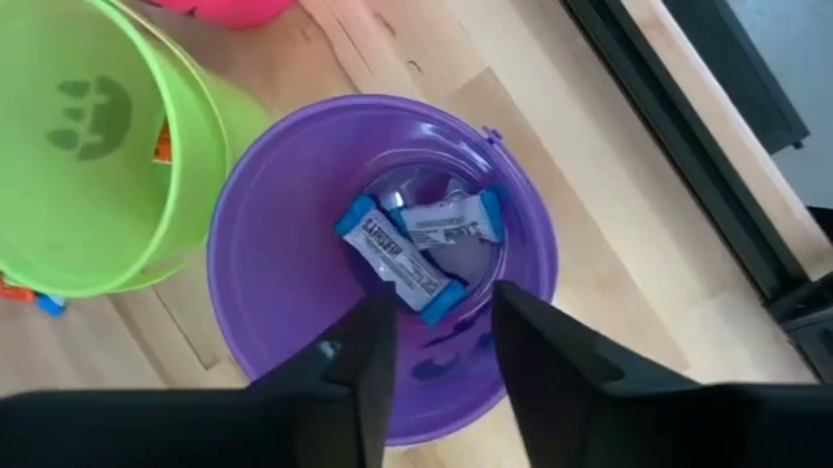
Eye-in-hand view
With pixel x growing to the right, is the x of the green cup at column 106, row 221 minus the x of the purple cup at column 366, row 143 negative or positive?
negative
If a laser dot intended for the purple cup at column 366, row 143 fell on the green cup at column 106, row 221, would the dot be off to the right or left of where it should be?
left
